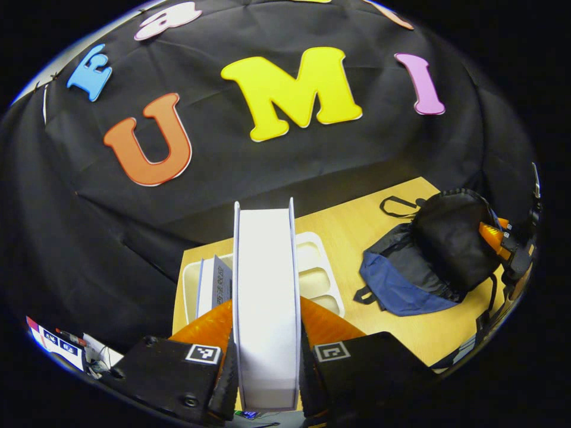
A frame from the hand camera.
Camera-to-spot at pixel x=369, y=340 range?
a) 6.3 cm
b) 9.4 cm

a

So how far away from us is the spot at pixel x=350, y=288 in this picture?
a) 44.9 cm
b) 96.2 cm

a

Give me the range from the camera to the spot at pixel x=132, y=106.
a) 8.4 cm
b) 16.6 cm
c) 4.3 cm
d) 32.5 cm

d

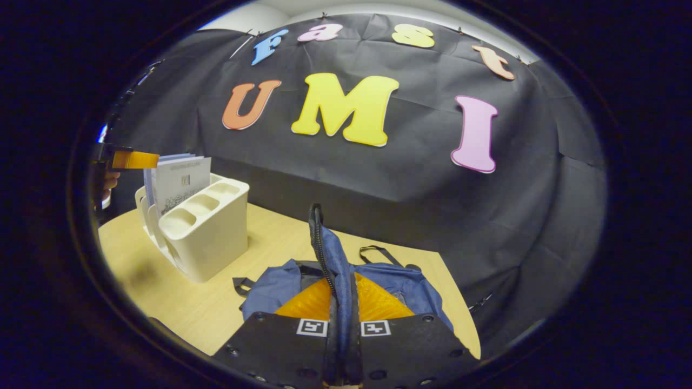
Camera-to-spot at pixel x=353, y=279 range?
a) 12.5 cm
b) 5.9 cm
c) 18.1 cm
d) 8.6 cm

a

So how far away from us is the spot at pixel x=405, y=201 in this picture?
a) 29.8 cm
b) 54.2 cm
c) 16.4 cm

b

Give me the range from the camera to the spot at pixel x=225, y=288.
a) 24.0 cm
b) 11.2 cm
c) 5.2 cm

a

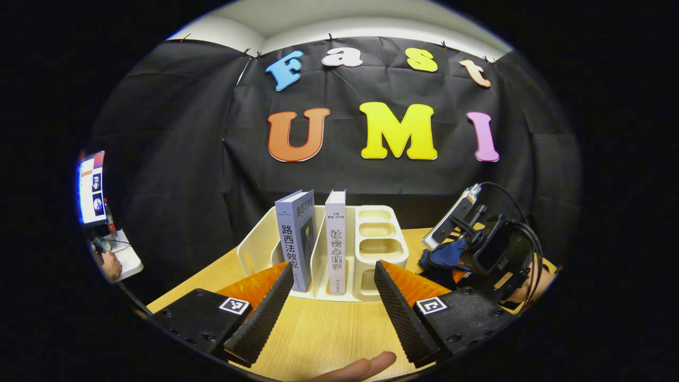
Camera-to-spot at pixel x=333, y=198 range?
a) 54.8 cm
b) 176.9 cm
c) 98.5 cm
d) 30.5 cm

d

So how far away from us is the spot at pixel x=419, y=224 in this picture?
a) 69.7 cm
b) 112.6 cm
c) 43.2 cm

a

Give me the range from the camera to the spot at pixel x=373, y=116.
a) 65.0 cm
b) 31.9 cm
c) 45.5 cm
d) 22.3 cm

a

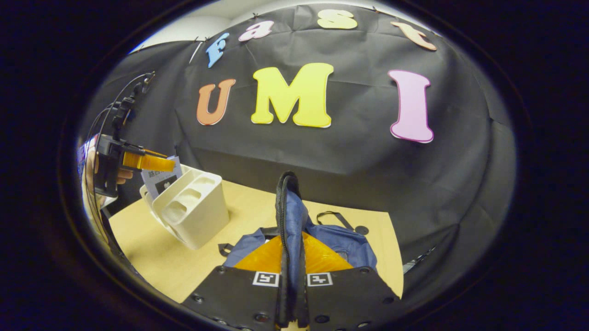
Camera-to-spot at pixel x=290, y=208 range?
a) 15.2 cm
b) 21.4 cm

a

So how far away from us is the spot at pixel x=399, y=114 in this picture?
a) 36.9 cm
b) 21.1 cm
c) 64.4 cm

a

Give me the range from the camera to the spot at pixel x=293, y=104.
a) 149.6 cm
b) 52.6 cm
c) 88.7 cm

b

